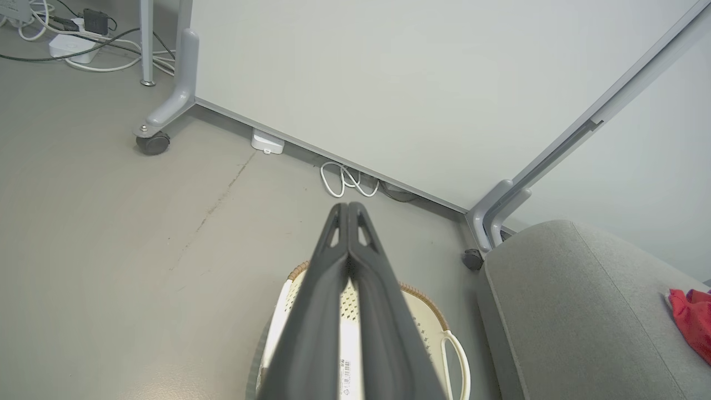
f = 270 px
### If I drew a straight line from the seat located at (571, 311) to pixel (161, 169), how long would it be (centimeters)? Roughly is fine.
Approximately 88 cm

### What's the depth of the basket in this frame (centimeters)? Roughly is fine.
Approximately 48 cm

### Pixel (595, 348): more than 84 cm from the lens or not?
No

